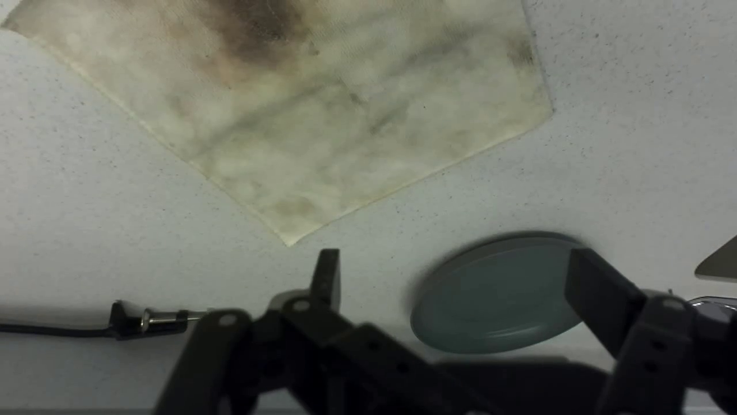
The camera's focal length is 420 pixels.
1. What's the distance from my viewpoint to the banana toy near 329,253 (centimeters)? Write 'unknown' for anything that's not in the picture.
unknown
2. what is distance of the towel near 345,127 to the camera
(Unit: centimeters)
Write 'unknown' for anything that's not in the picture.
It's 36.0 cm away.
